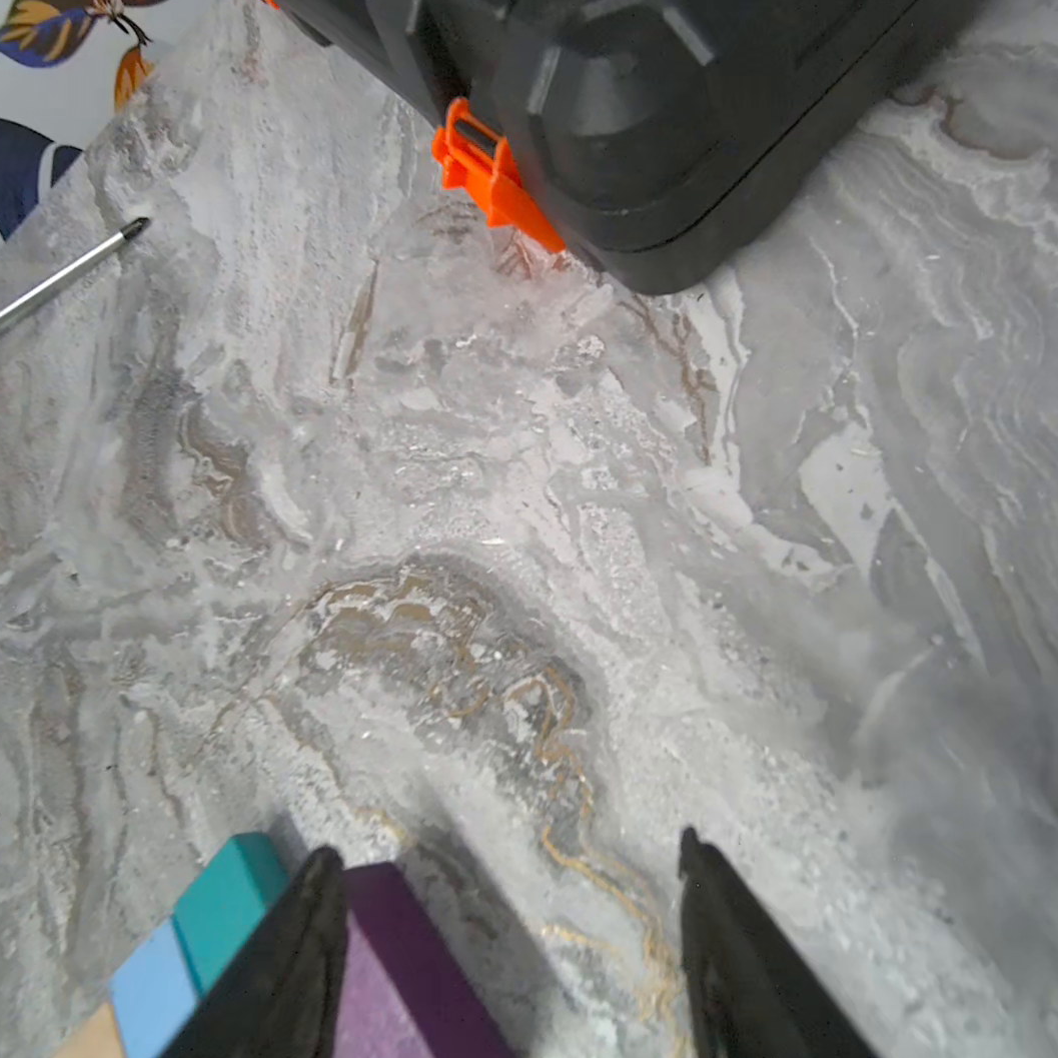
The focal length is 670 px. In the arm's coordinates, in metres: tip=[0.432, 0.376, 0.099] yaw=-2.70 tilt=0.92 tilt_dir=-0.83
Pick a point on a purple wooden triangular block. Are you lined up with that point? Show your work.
Purple wooden triangular block: pixel (422, 1052)
Where the gripper would land if it went straight down: (641, 856)
Error right in the image ≈ -0.050 m
Error up in the image ≈ -0.040 m
Image right, in the arm's axes = (cos(yaw), sin(yaw)) = (cos(-2.70), sin(-2.70)) = (-0.904, -0.427)
Image up, in the arm's axes = (-sin(yaw), cos(yaw)) = (0.427, -0.904)
Move = error right × image right + error up × image up = -0.050 × (-0.904, -0.427) + (-0.040) × (0.427, -0.904) = (0.028, 0.058) m
New position = tip + move = (0.432, 0.376) + (0.028, 0.058) = (0.460, 0.434) m
Length of the move = √(0.028² + 0.058²) = 0.064 m
Lined up (within 0.02 m)? 0.064 ≥ 0.02, so no
